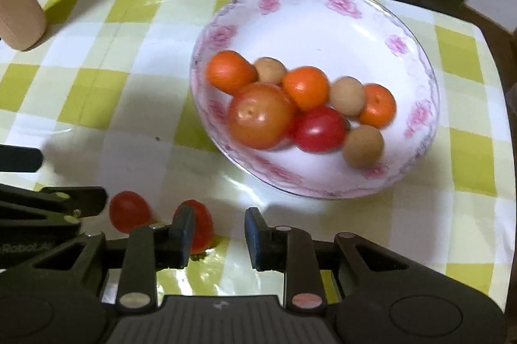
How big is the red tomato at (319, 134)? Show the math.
Real span: about 3.1 cm
Opposite edges: (311, 153), (331, 108)
Span in the image = sqrt((331 - 311)^2 + (153 - 108)^2) = 49 px
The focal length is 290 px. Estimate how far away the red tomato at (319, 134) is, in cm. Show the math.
Depth = focal length * real span / span in the image = 290 * 3.1 / 49 = 18.3 cm
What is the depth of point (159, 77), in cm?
23.4
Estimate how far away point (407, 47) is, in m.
0.19
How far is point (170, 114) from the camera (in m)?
0.22
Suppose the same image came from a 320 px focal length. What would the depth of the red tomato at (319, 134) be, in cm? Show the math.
Depth = focal length * real span / span in the image = 320 * 3.1 / 49 = 20.2 cm
